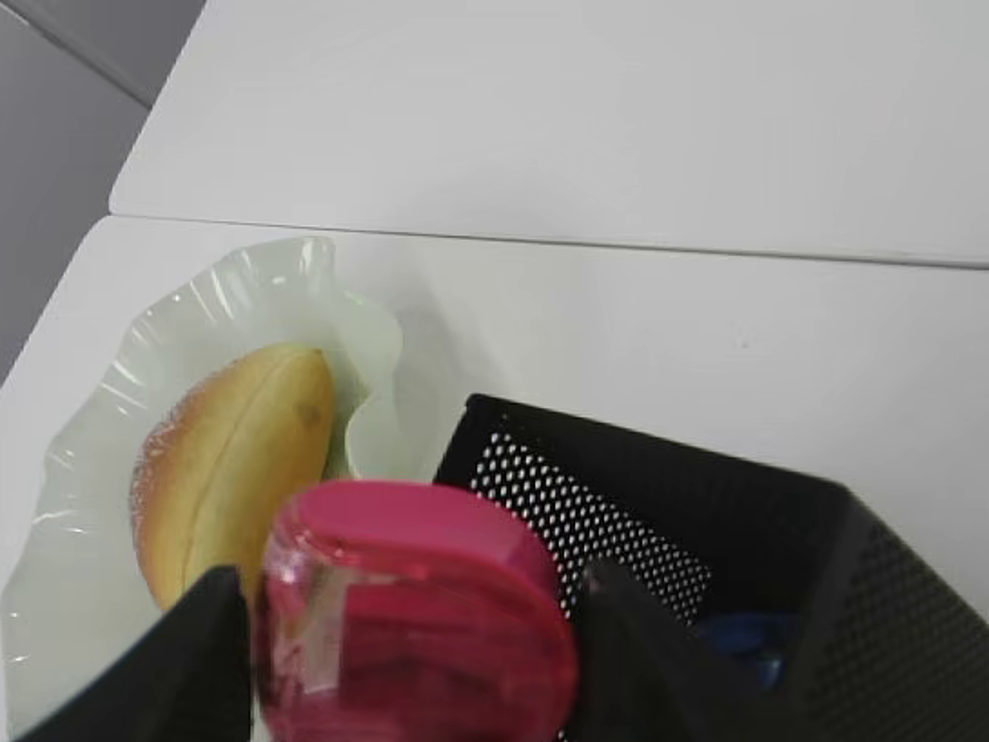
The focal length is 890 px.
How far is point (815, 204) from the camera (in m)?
0.267
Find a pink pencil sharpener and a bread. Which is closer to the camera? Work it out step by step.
Pink pencil sharpener: pixel (420, 634), depth ≈ 10.6 cm
Bread: pixel (231, 461), depth ≈ 32.6 cm
Depths: 10.6 < 32.6
Answer: pink pencil sharpener
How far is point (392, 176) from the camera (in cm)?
43.3
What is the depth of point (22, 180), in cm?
105.4
